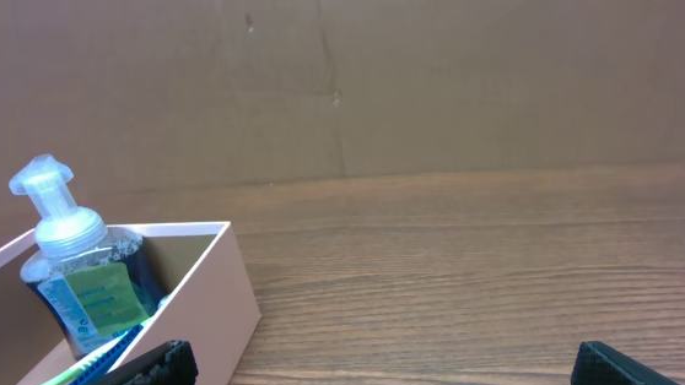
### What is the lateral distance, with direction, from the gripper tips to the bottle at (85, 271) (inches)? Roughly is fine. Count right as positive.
-9

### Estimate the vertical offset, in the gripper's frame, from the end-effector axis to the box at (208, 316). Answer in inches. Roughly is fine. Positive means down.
4

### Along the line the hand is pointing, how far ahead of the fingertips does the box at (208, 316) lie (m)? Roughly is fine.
0.16

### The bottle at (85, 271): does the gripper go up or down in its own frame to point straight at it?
down

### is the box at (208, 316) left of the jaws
yes

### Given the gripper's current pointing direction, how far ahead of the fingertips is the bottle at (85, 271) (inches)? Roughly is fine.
7

